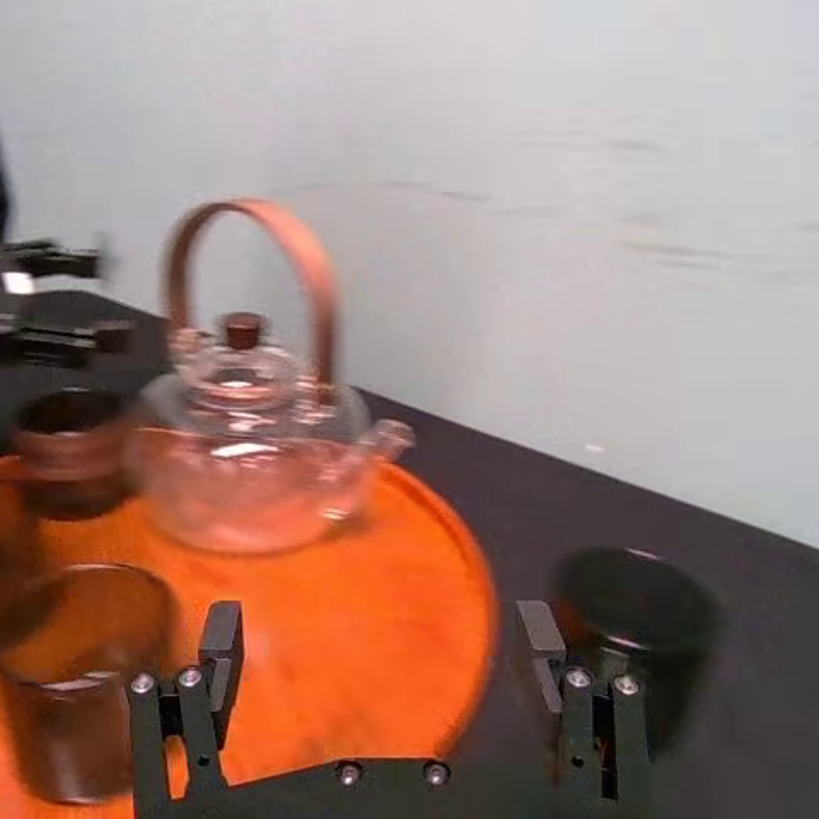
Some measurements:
[request] From this photo, how wide is the dark cup at (72, 493)?
[reply] To grasp the dark cup at (72, 493), the gripper must open about 5.7 centimeters.
[request] Report the depth value at the dark cup at (72, 493).
[reply] Looking through the camera, the dark cup at (72, 493) is about 39.3 centimeters away.
[request] Measure the dark cup at (72, 493) to the tray at (369, 621), straight line.
[reply] The direct distance between the dark cup at (72, 493) and the tray at (369, 621) works out to 19.2 centimeters.
